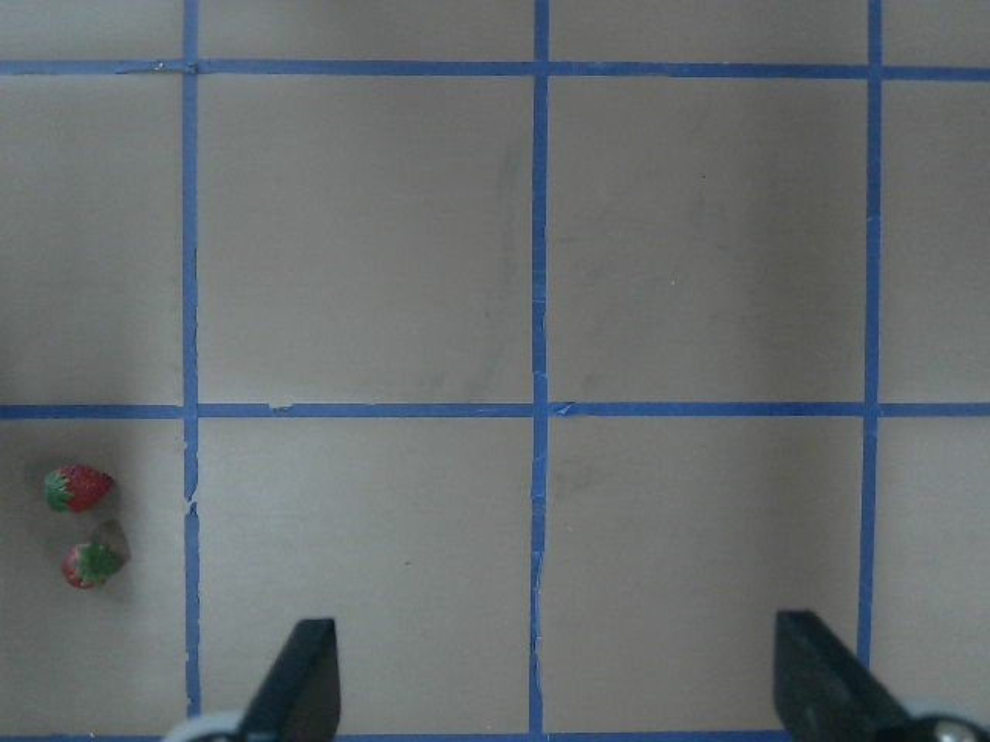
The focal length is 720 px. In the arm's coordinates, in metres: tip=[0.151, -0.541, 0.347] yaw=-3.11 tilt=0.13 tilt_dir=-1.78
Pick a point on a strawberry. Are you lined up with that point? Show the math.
Strawberry: pixel (73, 487)
Where the gripper would land: (505, 468)
Gap right in the picture: about -0.288 m
Gap up in the picture: about -0.002 m
Picture right, in the arm's axes = (cos(yaw), sin(yaw)) = (cos(-3.11), sin(-3.11)) = (-1.000, -0.032)
Picture up, in the arm's axes = (-sin(yaw), cos(yaw)) = (0.032, -1.000)
Move = gap right * picture right + gap up * picture up = -0.288 * (-1.000, -0.032) + (-0.002) * (0.032, -1.000) = (0.288, 0.011) m
Target = tip + move = (0.151, -0.541) + (0.288, 0.011) = (0.439, -0.530) m
Length of the move = sqrt(0.288^2 + 0.011^2) = 0.288 m
Lined up (within 0.02 m)? 0.288 >= 0.02, so no
